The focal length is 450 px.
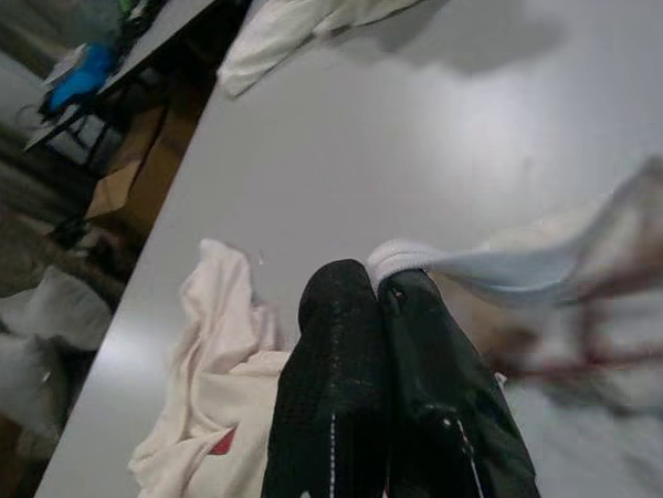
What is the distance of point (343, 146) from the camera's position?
419mm

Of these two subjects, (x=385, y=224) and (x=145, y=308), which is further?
(x=145, y=308)

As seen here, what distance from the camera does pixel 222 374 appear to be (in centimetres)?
33.2

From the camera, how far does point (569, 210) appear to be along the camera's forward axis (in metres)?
0.251

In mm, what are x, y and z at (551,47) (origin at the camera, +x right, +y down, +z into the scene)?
(156, -143, 315)

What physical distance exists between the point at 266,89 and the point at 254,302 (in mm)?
313

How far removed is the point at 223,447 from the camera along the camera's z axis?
293 mm

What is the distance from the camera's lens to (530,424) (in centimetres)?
21.3

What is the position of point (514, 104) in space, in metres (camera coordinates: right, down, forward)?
(0.128, -0.101, 0.313)

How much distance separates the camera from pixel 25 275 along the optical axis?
1.107m

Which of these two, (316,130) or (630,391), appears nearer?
(630,391)

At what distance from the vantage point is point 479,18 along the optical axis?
37.9cm

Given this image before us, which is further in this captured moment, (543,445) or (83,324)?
(83,324)

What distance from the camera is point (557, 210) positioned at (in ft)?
0.839

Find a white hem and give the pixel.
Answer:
(495, 275)

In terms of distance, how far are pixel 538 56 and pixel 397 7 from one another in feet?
0.618

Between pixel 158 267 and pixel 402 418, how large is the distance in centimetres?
53.6

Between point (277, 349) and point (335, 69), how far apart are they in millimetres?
312
